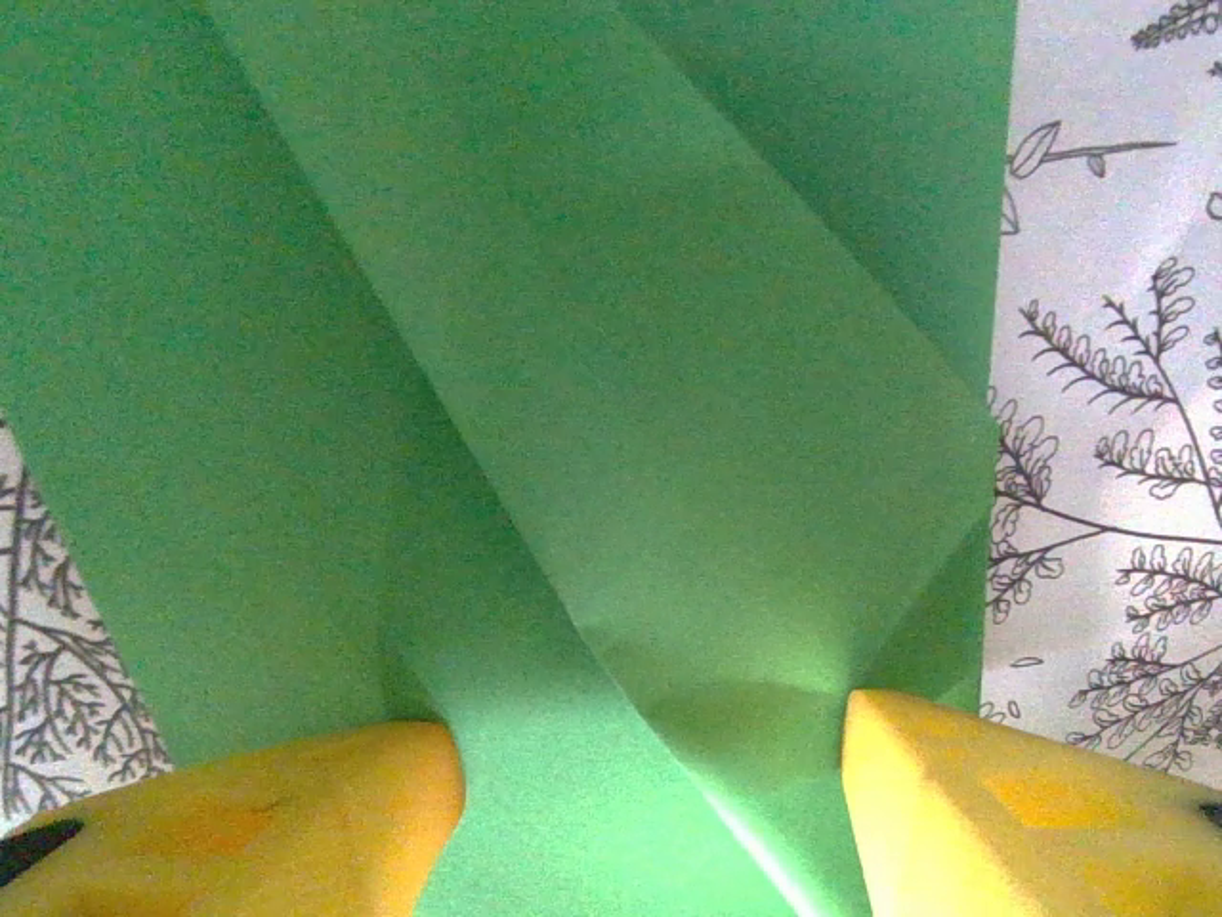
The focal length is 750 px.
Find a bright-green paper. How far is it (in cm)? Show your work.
Location: (732, 457)
Opposite edges: (30, 456), (988, 461)
Span in pixels = sqrt((988 - 30)**2 + (461 - 456)**2) = 958 px
True span ~ 10.0 cm
Depth = focal length * true span / span in pixels = 750 * 10.0 / 958 = 7.8 cm
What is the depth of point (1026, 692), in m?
0.10
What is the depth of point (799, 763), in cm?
9.5
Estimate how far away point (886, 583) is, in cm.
8.9
